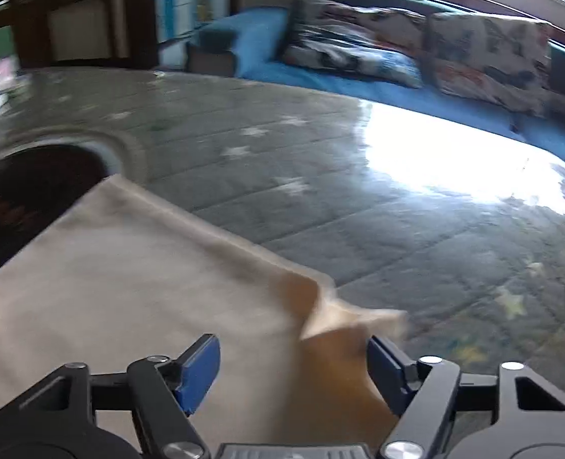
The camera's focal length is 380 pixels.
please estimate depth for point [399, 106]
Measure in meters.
1.232

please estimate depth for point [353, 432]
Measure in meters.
0.151

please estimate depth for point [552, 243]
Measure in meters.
0.268

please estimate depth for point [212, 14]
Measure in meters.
3.671

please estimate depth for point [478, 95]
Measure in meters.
1.399

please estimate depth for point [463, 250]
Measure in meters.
0.256

